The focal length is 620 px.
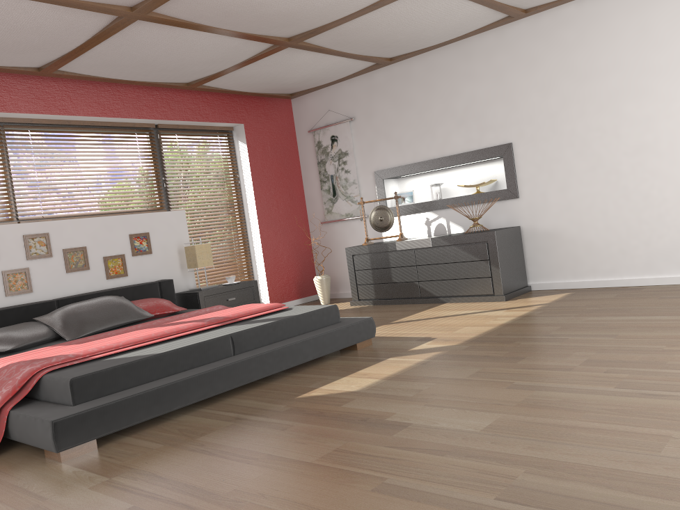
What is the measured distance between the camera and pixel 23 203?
206 inches

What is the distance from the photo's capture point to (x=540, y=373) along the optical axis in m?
2.91

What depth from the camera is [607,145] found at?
201 inches

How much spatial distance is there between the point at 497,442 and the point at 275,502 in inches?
31.0

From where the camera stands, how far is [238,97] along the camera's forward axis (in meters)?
6.77

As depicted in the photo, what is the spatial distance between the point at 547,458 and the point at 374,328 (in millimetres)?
2260

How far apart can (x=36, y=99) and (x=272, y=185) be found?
8.69 feet

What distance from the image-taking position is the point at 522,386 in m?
2.75

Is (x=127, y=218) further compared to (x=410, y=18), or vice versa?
(x=127, y=218)

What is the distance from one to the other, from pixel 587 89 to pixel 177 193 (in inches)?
156

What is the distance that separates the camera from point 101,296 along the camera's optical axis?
4.69 meters

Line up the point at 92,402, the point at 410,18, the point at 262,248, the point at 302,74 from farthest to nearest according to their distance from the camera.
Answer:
the point at 262,248
the point at 302,74
the point at 410,18
the point at 92,402

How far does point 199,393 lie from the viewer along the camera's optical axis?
309 centimetres

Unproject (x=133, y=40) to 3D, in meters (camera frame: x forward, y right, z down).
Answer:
(4.44, -1.49, -1.55)

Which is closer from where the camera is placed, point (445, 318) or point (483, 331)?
point (483, 331)

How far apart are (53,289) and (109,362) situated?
230cm

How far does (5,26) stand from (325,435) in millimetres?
3217

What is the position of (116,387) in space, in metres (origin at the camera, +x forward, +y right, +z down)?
(2.93, -1.06, 0.63)

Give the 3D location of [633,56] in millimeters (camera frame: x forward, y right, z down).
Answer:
(4902, 2330, -1577)

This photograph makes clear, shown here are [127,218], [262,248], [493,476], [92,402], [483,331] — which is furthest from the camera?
[262,248]

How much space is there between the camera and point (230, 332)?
3536 mm

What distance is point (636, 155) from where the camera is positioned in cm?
497

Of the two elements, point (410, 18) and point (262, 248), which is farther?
point (262, 248)
